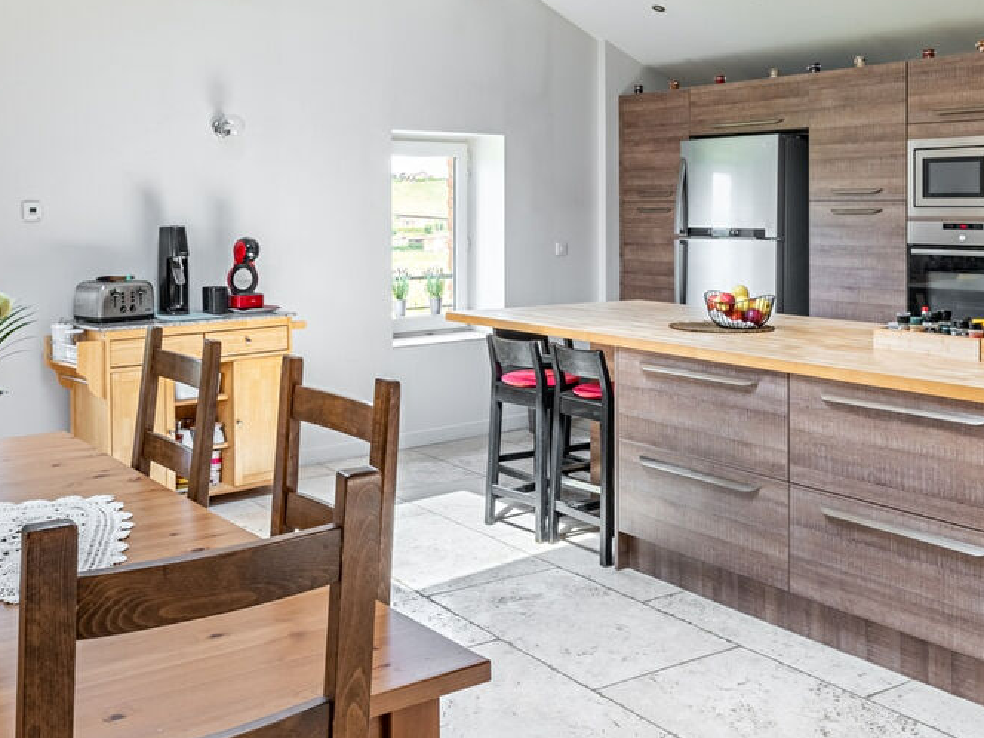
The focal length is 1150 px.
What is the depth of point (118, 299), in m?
4.660
